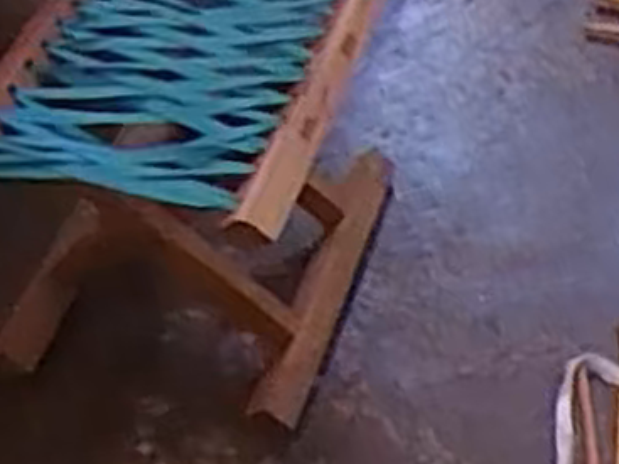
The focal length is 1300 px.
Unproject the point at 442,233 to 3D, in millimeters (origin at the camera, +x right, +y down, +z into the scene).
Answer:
(114, 1, 1107)

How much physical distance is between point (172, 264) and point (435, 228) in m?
0.238

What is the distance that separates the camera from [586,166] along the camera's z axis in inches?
45.14

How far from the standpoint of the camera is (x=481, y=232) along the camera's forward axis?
3.641 feet

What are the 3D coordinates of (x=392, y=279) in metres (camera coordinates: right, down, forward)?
(0.068, 0.039, 1.076)

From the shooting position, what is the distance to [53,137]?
90.5 centimetres

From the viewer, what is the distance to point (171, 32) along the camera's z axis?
978 mm

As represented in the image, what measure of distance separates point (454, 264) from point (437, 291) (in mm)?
36

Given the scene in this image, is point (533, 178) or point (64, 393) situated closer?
point (64, 393)

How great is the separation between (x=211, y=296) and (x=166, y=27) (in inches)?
8.14

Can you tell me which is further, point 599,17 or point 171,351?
point 599,17

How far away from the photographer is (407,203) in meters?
1.136

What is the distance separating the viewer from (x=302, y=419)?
3.231 feet

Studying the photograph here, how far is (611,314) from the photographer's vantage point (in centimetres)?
103.9

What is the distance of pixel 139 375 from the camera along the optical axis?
1031 mm

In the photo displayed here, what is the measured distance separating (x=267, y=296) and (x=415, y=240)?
0.165m

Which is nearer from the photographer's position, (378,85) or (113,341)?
(113,341)

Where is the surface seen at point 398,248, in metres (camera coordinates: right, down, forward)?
(0.075, 0.014, 1.098)

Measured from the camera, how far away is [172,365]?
1.031 metres

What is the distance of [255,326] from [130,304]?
0.100 metres

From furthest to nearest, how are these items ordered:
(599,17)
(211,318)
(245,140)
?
(599,17) → (211,318) → (245,140)

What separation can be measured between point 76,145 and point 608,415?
43.8 cm

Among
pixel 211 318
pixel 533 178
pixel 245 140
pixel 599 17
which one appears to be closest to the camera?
pixel 245 140
